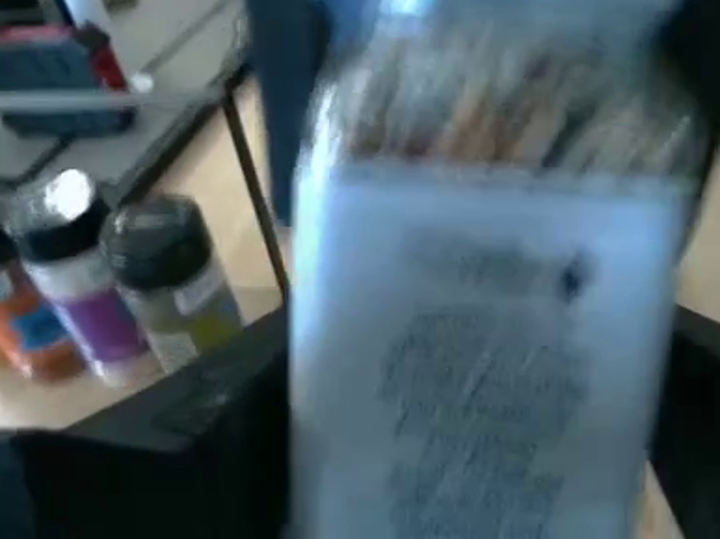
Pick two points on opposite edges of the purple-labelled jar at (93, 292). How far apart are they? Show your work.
Actual size ≈ 11.1 cm
Endpoints: (37, 180), (137, 379)
Apparent size = √((137 - 37)² + (379 - 180)²) = 223 px
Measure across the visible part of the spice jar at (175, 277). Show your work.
Actual size ≈ 4.0 cm
Endpoints: (126, 298), (217, 260)
Apparent size = √((217 - 126)² + (298 - 260)²) = 99 px
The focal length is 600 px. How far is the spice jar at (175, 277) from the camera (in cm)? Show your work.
Depth = focal length × actual size / apparent size = 600 × 4.0 / 99 = 24.2 cm
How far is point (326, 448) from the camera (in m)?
0.067
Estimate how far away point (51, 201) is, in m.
0.264
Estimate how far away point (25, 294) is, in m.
0.285
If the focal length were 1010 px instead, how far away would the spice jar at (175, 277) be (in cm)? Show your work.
Depth = focal length × actual size / apparent size = 1010 × 4.0 / 99 = 40.8 cm
